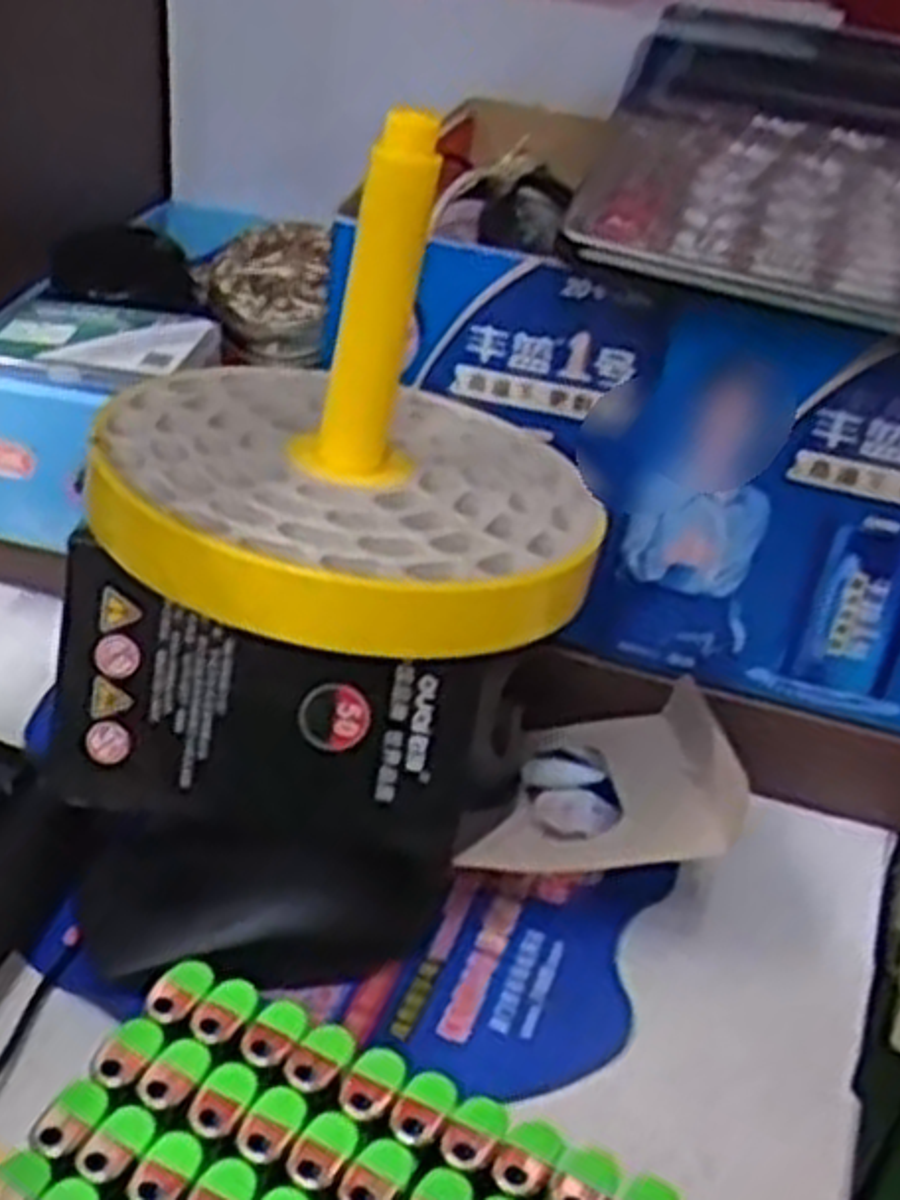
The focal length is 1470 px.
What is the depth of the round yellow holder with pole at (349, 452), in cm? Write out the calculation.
Endpoints: (401, 105), (401, 661)
Actual size ≈ 17.0 cm
Size in pixels = 661 − 105 = 556 px
Distance = focal length × actual size ÷ size in pixels = 1470 × 17.0 ÷ 556 = 44.9 cm
